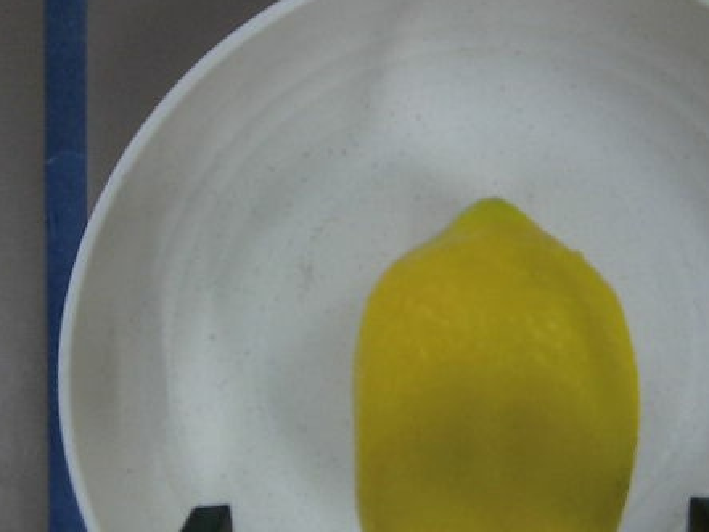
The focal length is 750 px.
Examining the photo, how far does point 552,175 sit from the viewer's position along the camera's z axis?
0.185m

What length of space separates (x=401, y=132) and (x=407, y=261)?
0.046 metres

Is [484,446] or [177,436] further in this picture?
[177,436]

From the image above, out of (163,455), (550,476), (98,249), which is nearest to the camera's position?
(550,476)

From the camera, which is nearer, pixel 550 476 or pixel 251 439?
pixel 550 476

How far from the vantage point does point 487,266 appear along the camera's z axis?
13.8cm

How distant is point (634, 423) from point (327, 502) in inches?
3.50

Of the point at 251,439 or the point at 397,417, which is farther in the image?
the point at 251,439

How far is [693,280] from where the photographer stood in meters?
0.188

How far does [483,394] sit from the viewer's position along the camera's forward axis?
0.134 m

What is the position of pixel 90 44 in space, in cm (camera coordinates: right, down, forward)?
(-6.4, -5.4, 18.5)

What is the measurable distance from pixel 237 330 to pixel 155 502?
4.5 cm

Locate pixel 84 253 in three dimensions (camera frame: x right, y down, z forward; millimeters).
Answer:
(-58, -3, 164)

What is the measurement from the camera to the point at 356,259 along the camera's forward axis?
0.189 metres

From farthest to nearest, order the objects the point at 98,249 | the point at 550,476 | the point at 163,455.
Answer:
the point at 163,455 > the point at 98,249 > the point at 550,476

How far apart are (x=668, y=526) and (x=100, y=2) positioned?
19.8 centimetres

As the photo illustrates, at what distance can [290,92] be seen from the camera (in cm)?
17.5

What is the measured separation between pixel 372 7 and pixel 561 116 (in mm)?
54

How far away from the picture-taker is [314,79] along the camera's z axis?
0.577ft

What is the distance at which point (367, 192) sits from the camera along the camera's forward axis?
0.186 m

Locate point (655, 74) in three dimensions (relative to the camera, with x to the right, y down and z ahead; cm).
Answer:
(7.2, -4.6, 17.4)

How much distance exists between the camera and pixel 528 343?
132 mm

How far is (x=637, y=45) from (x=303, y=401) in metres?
0.120
